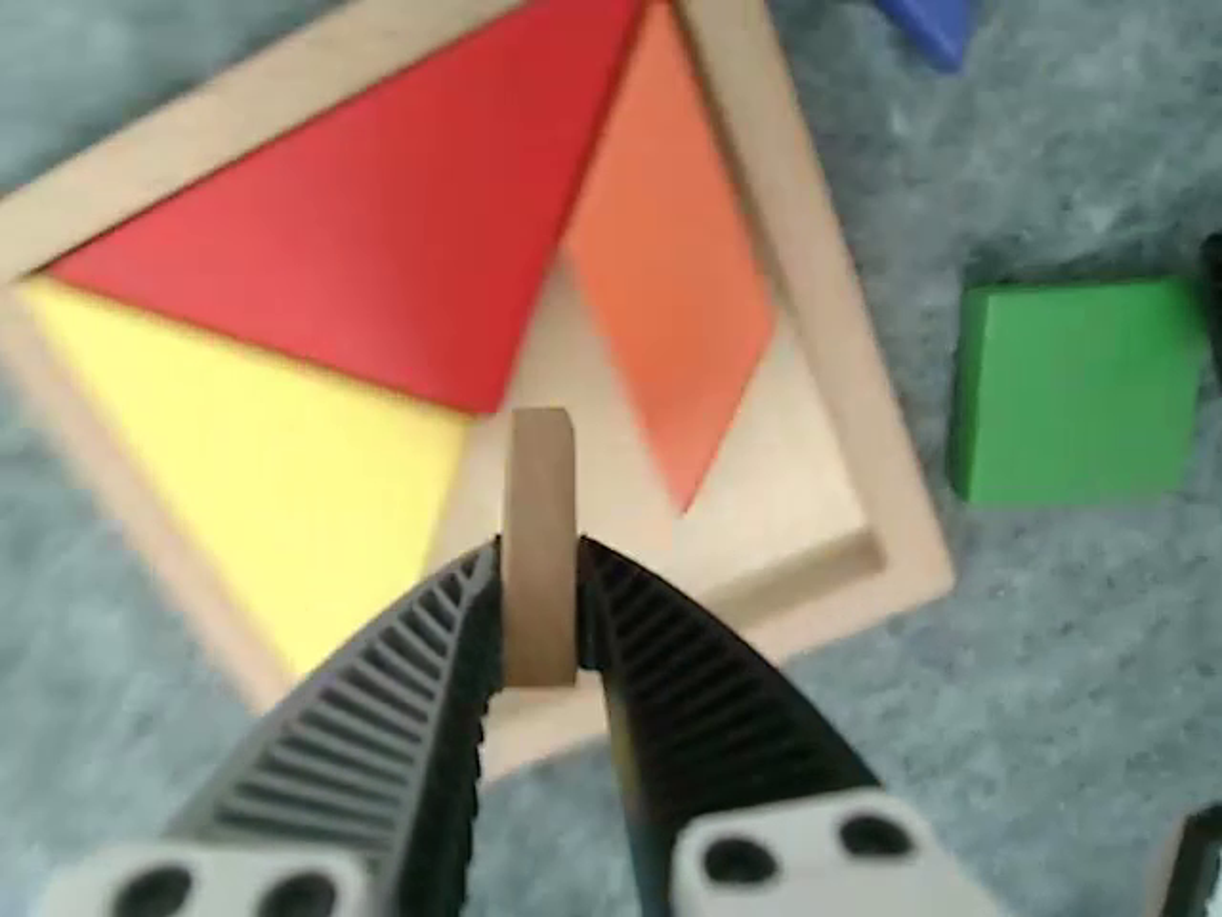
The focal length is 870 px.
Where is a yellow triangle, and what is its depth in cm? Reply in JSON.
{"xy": [308, 476], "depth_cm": 12.9}
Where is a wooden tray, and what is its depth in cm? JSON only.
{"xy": [808, 539], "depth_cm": 13.7}
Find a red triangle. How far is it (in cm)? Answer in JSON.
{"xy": [375, 247], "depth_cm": 11.5}
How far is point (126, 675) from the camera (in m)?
0.15
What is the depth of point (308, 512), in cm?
13.2
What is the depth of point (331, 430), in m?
0.13
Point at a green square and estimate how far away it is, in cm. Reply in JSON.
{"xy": [1075, 390], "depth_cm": 12.6}
